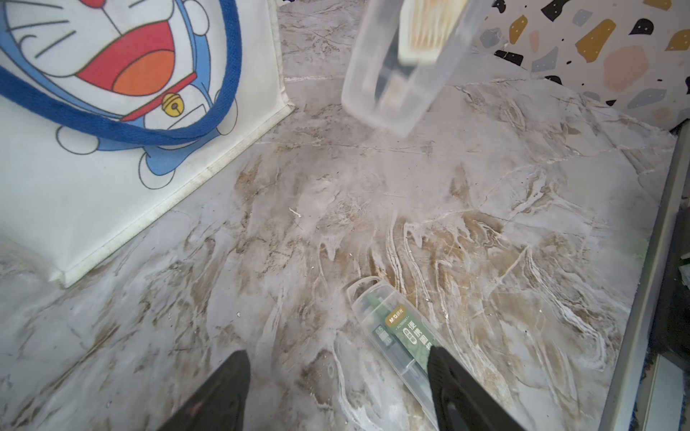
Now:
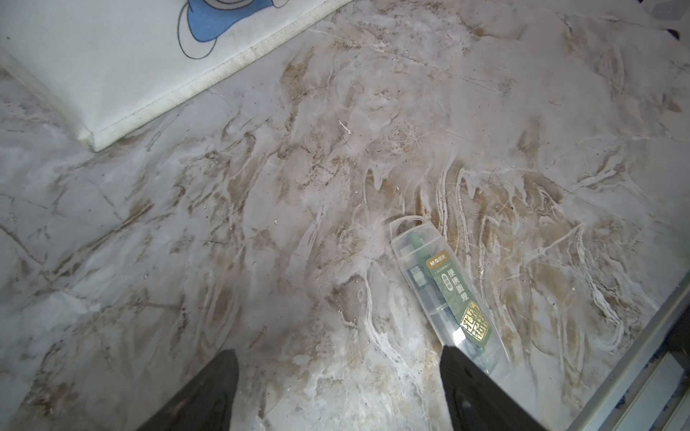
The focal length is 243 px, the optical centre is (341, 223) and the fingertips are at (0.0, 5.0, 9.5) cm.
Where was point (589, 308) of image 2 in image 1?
[562, 327]
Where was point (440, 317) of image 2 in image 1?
[411, 375]
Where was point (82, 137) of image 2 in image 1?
[53, 278]
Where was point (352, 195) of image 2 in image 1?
[309, 271]
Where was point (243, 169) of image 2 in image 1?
[205, 271]
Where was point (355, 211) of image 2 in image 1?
[314, 285]
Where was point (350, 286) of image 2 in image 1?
[319, 363]
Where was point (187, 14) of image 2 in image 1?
[145, 160]
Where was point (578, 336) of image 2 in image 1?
[561, 360]
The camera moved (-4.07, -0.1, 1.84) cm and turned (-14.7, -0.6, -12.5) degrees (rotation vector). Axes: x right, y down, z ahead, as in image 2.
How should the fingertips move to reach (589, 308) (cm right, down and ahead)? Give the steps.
Same point in image 1: (562, 327)
Lens distortion: small
Without the rotation = (562, 327) rotated by (14.7, 0.6, 12.5) degrees = (527, 301)
Parallax in x = 527 − 589 = -62 px
Pixels from centre = 527 − 341 = 186 px
Depth = (focal length × move right − pixels from centre × move ahead) / parallax = (243 × (-4.07) − 186 × 1.84) / (-62) = (-989.01 − 342.24) / (-62) = -1331.25 / (-62) = 21.5 cm
Right of the camera ≈ 22.1 cm
Down from the camera ≈ 7.0 cm
Offset = (right, down, depth) − fingertips = (22.1, 7.0, 21.5) − (0.0, 5.0, 9.5) = (22.1, 2.0, 12.0) cm
Is that point where the fingertips would close? no
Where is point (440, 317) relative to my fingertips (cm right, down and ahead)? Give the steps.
Same point in image 1: (411, 375)
Lens distortion: small
Without the rotation = (411, 375) rotated by (14.7, 0.6, 12.5) degrees = (381, 309)
Parallax in x = 381 − 440 = -59 px
Pixels from centre = 381 − 341 = 40 px
Depth = (focal length × move right − pixels from centre × move ahead) / parallax = (243 × (-4.07) − 40 × 1.84) / (-59) = (-989.01 − 73.6) / (-59) = -1062.61 / (-59) = 18.0 cm
Right of the camera ≈ 7.4 cm
Down from the camera ≈ 6.5 cm
Offset = (right, down, depth) − fingertips = (7.4, 6.5, 18.0) − (0.0, 5.0, 9.5) = (7.4, 1.5, 8.5) cm
Is that point where the fingertips would close? no
